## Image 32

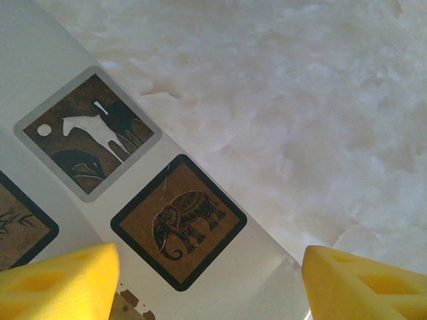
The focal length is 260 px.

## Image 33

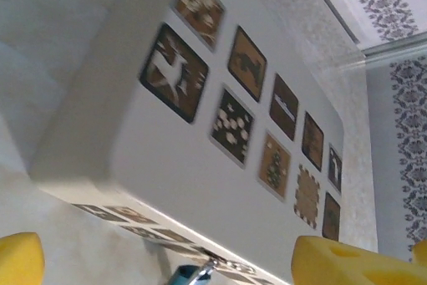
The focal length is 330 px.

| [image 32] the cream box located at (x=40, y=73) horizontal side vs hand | left |
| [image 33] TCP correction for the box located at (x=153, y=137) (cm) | left: 0.6 and up: 0.5 |
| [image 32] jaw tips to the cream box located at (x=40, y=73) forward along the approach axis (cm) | 3.0 |
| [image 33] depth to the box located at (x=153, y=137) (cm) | 14.8 |
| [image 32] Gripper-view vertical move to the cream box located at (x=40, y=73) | up |
